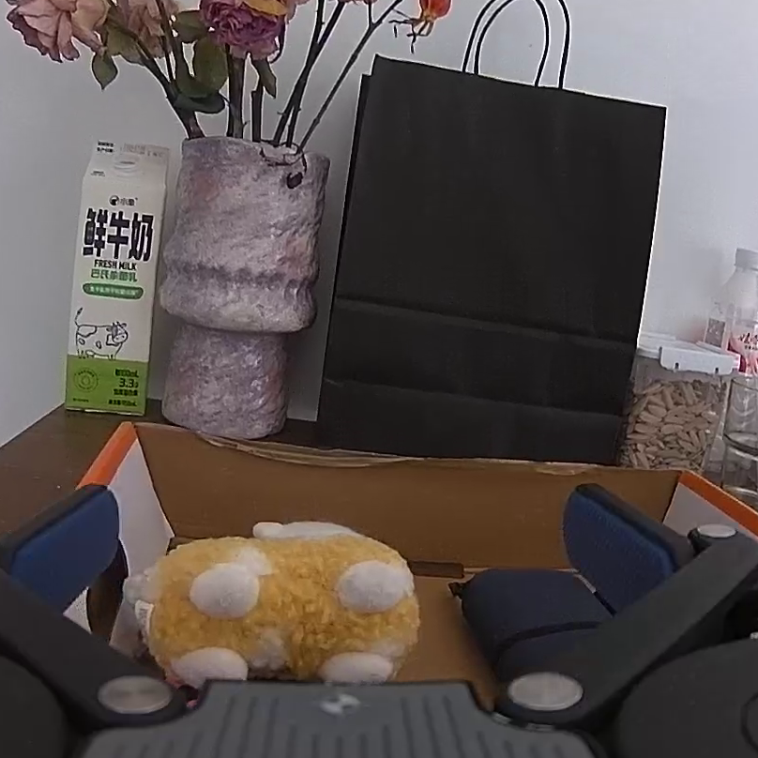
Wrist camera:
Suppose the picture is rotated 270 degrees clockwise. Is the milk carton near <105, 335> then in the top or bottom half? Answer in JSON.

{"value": "bottom"}

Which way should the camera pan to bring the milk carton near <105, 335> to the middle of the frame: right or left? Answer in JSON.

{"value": "left"}

